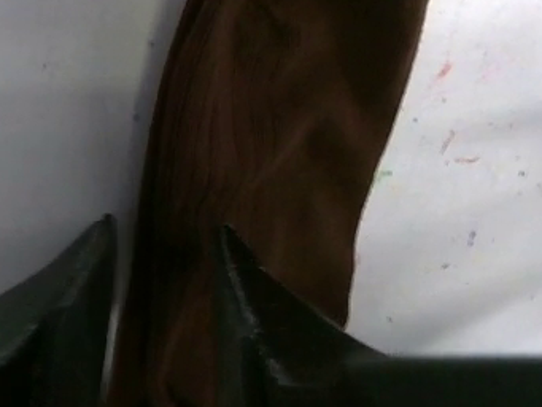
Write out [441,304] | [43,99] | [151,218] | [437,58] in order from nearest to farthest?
[43,99] < [151,218] < [437,58] < [441,304]

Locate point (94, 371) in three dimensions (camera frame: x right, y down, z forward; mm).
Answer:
(-39, 37, 136)

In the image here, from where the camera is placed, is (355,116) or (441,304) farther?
(441,304)

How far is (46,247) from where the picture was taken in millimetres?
142

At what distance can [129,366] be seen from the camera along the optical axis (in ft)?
0.54

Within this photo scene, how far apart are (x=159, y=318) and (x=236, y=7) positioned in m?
0.08

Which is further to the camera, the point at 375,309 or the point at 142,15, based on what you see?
the point at 375,309

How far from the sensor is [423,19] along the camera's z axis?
18.2cm

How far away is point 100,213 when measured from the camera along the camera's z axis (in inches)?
5.81

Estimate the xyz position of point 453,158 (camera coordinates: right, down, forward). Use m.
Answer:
(0.064, -0.016, 0.228)

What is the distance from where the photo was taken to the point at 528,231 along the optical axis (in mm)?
283

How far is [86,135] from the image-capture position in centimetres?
13.7

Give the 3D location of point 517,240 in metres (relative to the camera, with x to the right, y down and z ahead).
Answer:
(0.103, 0.015, 0.280)

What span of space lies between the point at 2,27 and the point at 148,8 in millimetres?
33

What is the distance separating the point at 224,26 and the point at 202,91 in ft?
0.05

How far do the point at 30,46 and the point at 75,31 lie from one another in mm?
10

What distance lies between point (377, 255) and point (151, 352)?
9.2 cm

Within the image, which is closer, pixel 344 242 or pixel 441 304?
pixel 344 242

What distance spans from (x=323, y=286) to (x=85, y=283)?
0.10m

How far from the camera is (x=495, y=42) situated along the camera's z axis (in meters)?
0.22

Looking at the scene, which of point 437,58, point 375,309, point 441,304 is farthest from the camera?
point 441,304

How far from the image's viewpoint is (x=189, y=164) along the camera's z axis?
150 mm

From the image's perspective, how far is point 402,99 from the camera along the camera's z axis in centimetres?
19.9
